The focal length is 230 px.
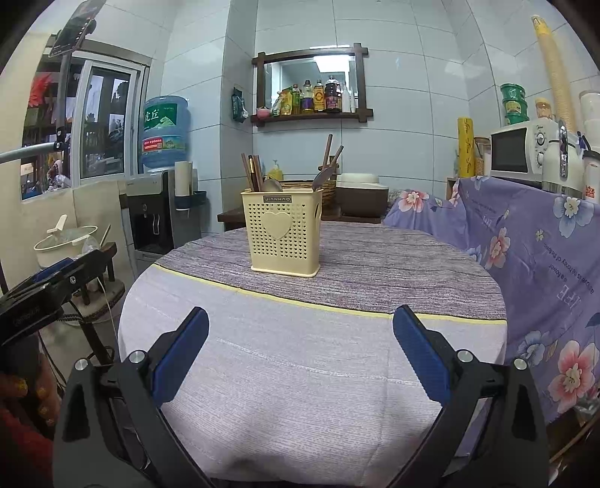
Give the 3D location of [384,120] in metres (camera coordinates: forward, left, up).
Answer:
(1.217, -0.515, 0.750)

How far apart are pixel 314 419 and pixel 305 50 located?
1709mm

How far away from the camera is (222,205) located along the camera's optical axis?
1184mm

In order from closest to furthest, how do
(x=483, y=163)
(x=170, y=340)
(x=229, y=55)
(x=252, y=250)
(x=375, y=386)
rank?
1. (x=170, y=340)
2. (x=375, y=386)
3. (x=252, y=250)
4. (x=483, y=163)
5. (x=229, y=55)

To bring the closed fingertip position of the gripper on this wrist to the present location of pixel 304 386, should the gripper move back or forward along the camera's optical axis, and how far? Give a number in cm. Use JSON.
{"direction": "forward", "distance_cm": 5.8}

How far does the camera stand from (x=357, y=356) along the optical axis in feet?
0.73

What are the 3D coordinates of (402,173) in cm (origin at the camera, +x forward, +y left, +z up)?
(128.9, -62.8, 42.5)

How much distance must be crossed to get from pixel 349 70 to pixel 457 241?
1211 millimetres

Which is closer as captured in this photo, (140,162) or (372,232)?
(372,232)

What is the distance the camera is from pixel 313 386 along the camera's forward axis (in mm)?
187

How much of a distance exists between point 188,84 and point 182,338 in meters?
1.48

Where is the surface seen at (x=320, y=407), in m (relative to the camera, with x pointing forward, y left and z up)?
(0.161, -0.017, -0.142)

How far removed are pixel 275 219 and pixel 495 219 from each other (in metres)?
0.85

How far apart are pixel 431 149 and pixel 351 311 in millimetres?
1338

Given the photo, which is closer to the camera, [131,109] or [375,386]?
[375,386]

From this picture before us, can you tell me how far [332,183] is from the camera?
43.02 inches

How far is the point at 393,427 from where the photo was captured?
5.15 inches

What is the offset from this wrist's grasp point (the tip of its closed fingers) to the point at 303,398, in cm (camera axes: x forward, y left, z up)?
(4.3, -0.1, -10.3)

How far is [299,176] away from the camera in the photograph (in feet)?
4.73

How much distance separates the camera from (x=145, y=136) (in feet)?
2.93

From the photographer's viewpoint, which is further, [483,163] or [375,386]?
[483,163]

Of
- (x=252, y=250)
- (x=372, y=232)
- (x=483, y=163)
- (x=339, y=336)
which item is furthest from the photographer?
(x=483, y=163)

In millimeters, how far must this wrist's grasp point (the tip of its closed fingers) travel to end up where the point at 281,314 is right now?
194

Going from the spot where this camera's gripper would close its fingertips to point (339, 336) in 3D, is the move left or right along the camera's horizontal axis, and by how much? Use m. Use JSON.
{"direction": "right", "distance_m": 0.044}

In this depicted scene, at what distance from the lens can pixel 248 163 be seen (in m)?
0.45

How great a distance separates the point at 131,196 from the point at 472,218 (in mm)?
1713

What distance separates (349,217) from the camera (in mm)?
986
